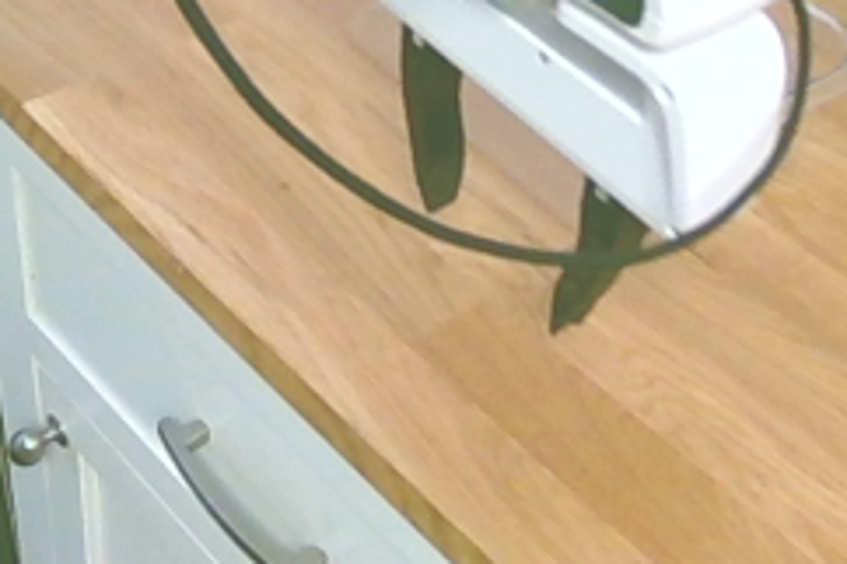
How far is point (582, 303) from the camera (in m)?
0.557
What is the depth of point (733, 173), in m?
0.460
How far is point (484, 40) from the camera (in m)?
0.515
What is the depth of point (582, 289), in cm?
54.5
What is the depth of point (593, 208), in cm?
50.8
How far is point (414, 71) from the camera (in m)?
0.577
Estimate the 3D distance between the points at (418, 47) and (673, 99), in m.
0.160
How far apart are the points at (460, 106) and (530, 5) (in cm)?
10.5
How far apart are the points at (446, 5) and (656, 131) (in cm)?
11.2
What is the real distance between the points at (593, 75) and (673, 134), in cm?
4.3
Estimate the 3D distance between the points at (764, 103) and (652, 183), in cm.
4.6
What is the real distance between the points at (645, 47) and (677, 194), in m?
0.054
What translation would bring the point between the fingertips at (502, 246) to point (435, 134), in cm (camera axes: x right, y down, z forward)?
-2.9, -4.9, -0.5
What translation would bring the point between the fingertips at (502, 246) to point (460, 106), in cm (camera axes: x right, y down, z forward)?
-1.8, -6.0, -0.5
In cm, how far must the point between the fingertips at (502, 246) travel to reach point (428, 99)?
7.2
